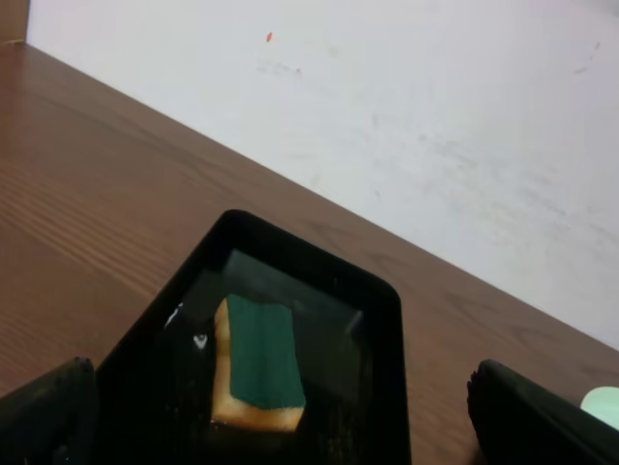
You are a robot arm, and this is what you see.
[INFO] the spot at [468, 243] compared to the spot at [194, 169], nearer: spot at [194, 169]
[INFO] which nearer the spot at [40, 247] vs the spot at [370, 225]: spot at [40, 247]
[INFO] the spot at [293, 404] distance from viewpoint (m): 0.255
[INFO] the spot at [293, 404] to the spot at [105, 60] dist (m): 0.562
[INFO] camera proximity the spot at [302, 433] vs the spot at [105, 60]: spot at [302, 433]
